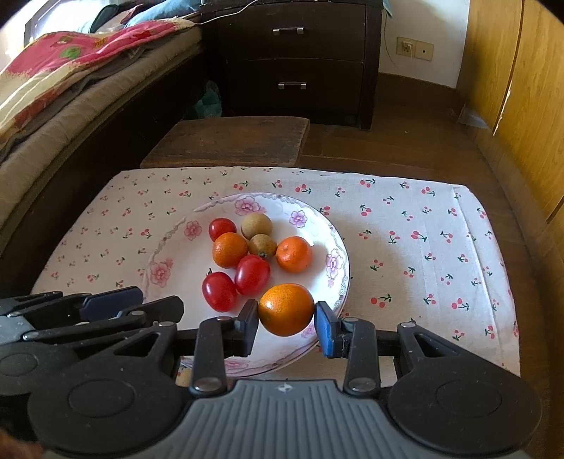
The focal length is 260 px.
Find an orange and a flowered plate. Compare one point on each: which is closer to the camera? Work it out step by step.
Orange: at (286, 310), depth ≈ 13.1 cm
Flowered plate: at (338, 279), depth ≈ 20.9 cm
Comparison: 13.1 < 20.9
Closer: orange
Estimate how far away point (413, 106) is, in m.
0.984
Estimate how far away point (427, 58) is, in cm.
83.5
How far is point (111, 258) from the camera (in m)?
0.276
